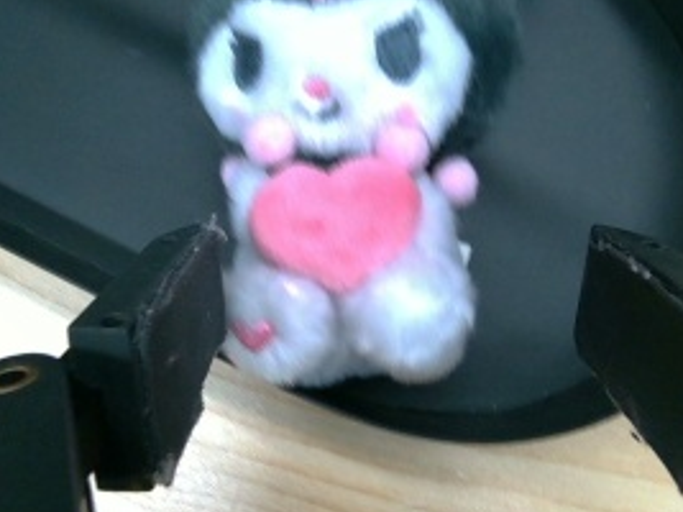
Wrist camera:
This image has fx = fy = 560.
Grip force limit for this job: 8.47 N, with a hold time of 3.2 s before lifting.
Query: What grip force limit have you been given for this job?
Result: My grip force limit for this job is 8.47 N.
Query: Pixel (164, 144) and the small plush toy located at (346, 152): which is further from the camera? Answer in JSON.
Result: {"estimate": "pixel (164, 144)"}
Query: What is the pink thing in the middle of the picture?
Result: A soft pink heart
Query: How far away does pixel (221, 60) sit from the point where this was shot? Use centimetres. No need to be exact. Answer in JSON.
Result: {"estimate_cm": 11}
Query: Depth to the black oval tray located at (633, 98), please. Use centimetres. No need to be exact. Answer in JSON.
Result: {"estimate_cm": 16}
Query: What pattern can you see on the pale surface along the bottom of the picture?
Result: It has a light wood grain.
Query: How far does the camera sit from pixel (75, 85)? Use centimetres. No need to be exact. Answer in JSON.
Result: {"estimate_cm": 15}
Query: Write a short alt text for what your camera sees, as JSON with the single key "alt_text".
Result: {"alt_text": "A fluffy plush toy with a pink heart on its front lies on a black tray between two dark gripper jaws."}
